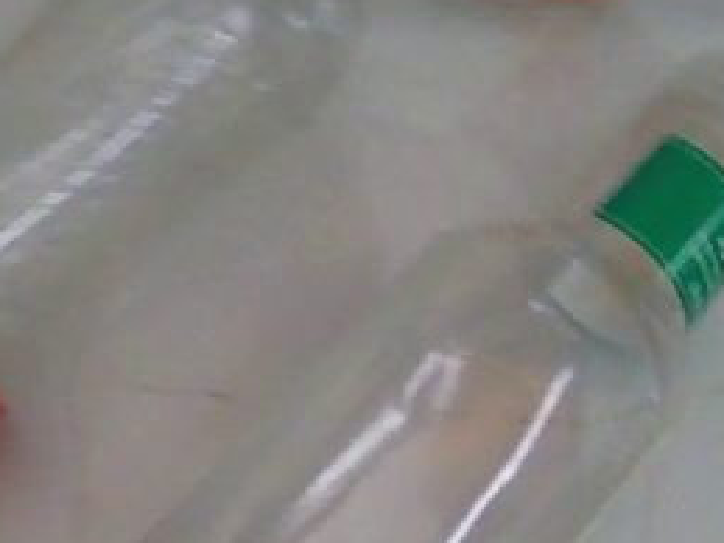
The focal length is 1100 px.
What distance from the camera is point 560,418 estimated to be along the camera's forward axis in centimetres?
21.1

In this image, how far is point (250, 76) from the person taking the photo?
24.1 centimetres

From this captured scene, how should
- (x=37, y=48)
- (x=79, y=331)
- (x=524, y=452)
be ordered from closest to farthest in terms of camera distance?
(x=524, y=452) → (x=37, y=48) → (x=79, y=331)

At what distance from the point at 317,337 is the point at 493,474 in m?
0.07

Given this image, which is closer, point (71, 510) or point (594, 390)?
point (594, 390)

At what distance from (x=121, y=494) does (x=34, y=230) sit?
65 mm

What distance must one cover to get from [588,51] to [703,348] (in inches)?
3.32

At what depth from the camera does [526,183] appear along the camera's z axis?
0.28 meters

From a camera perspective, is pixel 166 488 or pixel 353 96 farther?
pixel 353 96

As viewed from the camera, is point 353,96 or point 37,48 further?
point 353,96

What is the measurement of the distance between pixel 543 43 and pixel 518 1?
0.55 inches

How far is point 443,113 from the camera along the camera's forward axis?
0.29 meters

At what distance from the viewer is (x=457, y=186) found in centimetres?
28.0

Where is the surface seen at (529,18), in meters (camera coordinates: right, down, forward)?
(0.044, -0.065, 0.300)

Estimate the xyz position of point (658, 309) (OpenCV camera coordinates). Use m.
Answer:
(0.059, 0.008, 0.220)

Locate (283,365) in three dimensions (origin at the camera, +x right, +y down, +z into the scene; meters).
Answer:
(-0.019, 0.022, 0.259)

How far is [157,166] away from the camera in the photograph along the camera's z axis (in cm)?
23.1

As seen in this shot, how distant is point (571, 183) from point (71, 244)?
12.7 centimetres

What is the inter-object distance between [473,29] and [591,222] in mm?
91

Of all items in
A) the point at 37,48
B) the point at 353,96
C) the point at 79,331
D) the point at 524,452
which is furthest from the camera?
the point at 353,96

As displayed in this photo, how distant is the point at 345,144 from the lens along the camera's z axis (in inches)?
11.12

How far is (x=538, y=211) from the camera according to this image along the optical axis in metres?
0.28

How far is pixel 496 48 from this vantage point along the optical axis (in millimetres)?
295
